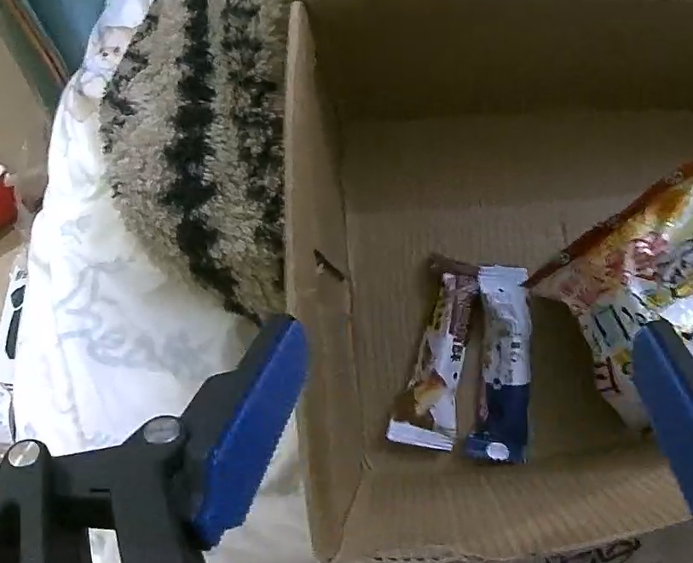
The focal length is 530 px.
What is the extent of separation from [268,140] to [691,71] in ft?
0.661

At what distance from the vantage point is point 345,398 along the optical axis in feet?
0.680

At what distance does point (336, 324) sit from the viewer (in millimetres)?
203

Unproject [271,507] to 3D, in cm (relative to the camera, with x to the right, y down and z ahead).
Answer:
(-3.9, 10.5, 22.9)

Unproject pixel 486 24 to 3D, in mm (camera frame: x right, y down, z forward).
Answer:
(49, -94, 170)

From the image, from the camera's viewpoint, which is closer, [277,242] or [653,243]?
[653,243]

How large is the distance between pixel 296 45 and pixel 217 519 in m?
0.138

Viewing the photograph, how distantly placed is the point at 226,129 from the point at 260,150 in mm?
26

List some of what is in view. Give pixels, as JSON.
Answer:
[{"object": "open cardboard box", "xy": [312, 170]}]

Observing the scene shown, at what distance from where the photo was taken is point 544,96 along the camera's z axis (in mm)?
228

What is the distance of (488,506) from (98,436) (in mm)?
196

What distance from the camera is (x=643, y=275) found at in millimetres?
173

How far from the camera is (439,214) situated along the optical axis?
24.7 cm

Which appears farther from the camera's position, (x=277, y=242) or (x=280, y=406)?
(x=277, y=242)

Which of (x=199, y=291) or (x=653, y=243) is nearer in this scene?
(x=653, y=243)

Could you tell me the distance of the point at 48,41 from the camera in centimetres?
38.4

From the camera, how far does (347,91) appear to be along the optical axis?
0.727ft

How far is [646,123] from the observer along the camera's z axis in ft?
0.780
